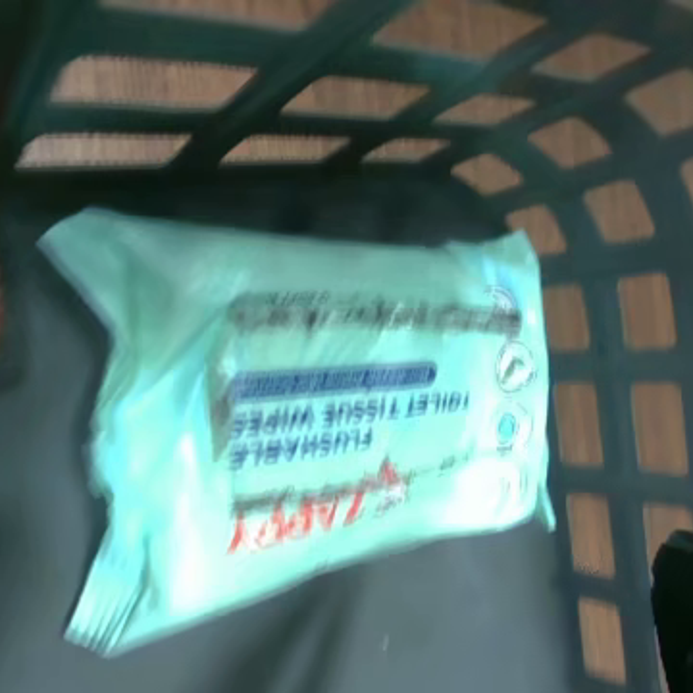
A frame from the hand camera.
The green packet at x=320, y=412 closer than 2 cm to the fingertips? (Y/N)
N.

